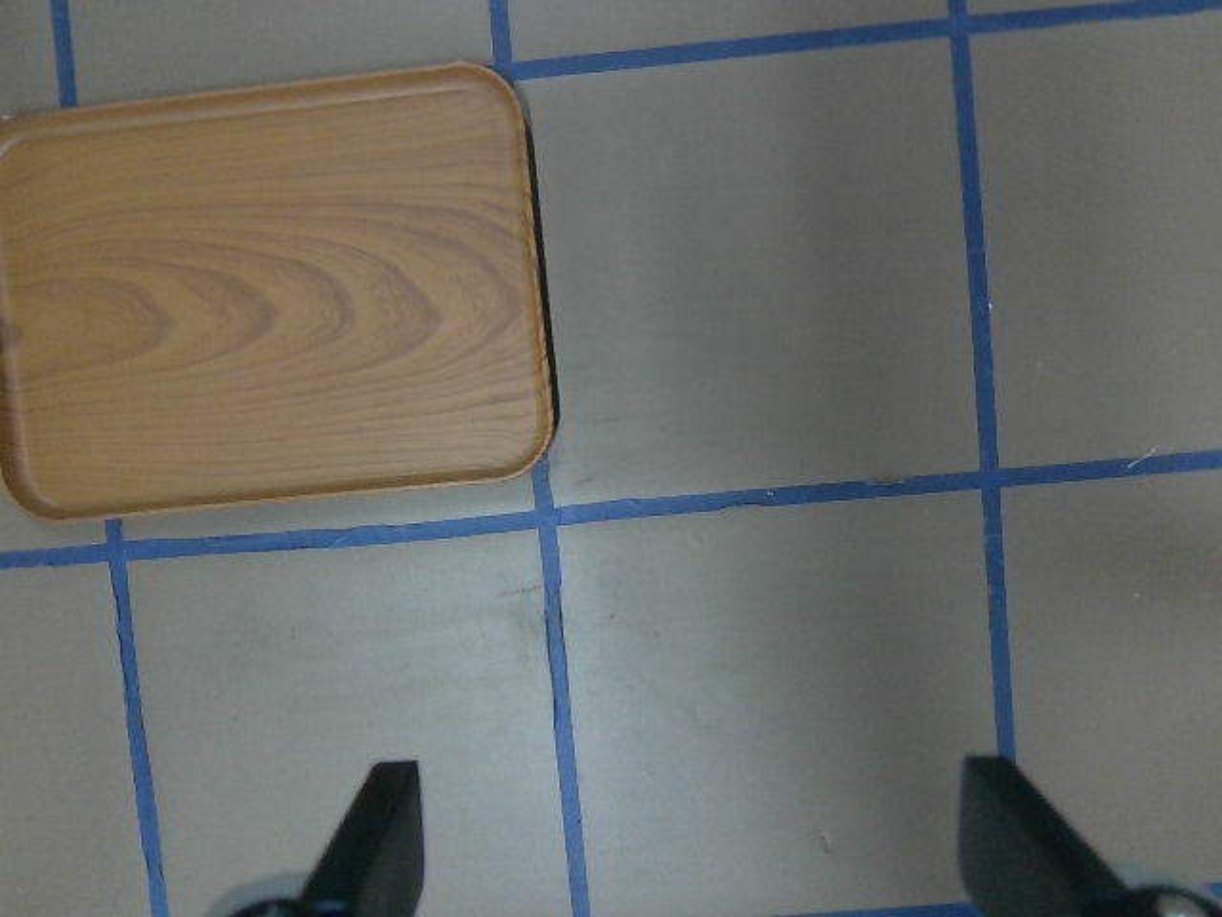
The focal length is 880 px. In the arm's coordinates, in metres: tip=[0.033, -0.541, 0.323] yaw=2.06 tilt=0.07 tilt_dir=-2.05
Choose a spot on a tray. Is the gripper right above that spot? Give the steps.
Tray: pixel (270, 291)
Spot straight below the gripper: (664, 538)
Gap right in the image ≈ -0.215 m
Gap up in the image ≈ 0.138 m
Image right, in the arm's axes = (cos(yaw), sin(yaw)) = (cos(2.06), sin(2.06)) = (-0.470, 0.883)
Image up, in the arm's axes = (-sin(yaw), cos(yaw)) = (-0.883, -0.470)
Move = gap right × image right + gap up × image up = -0.215 × (-0.470, 0.883) + 0.138 × (-0.883, -0.470) = (-0.021, -0.255) m
New position = tip + move = (0.033, -0.541) + (-0.021, -0.255) = (0.012, -0.796) m
Length of the move = √((-0.021)² + (-0.255)²) = 0.256 m
Lined up (within 0.02 m)? 0.256 ≥ 0.02, so no
